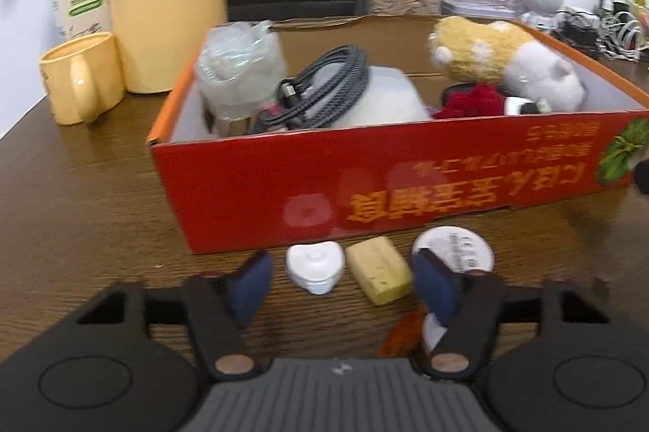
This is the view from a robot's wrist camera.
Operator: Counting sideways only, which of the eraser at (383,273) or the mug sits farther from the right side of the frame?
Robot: the mug
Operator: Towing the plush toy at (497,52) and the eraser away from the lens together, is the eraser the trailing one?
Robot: yes
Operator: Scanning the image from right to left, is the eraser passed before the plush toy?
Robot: no
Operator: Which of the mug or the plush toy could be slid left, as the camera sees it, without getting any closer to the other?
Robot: the mug
